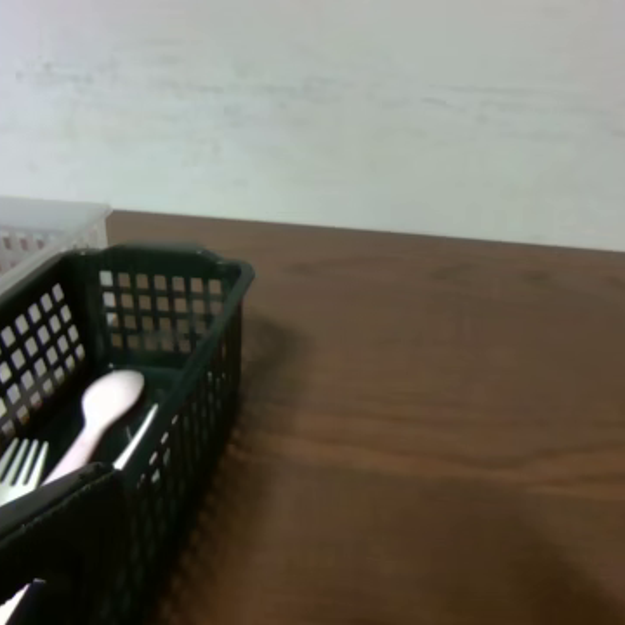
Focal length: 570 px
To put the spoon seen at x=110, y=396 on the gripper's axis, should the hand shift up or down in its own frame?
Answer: down
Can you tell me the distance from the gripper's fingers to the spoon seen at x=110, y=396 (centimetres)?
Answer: 31.0 cm
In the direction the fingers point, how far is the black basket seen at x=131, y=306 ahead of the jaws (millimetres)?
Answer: 265 mm
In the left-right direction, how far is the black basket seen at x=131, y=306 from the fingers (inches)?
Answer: left: 6.7 in
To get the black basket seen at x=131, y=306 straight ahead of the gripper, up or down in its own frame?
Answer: down
